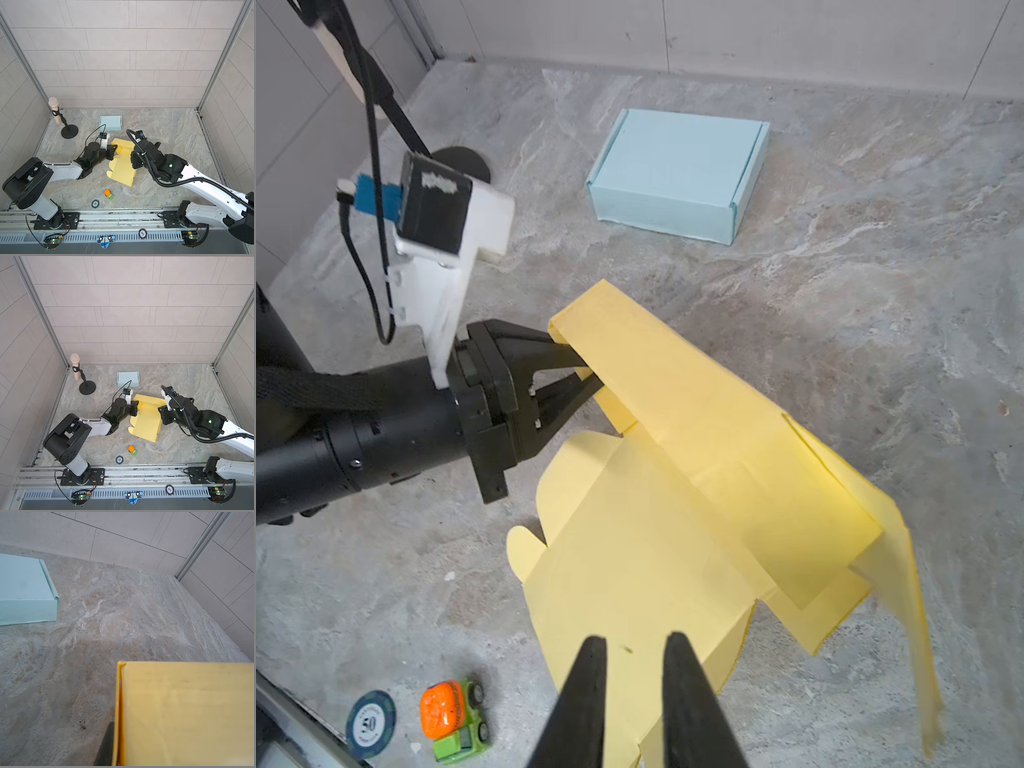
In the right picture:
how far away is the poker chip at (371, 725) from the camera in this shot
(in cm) 32.6 centimeters
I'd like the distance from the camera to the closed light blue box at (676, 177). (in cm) 41.3 centimeters
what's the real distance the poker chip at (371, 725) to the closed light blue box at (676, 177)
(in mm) 502 millimeters
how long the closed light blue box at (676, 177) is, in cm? 16.2 centimeters
